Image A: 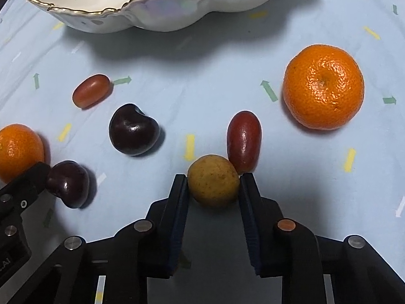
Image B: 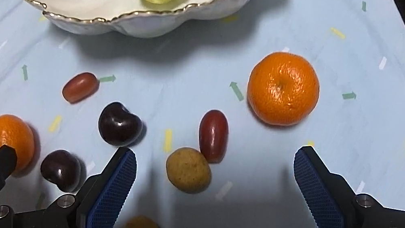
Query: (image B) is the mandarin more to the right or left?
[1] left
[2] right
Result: 2
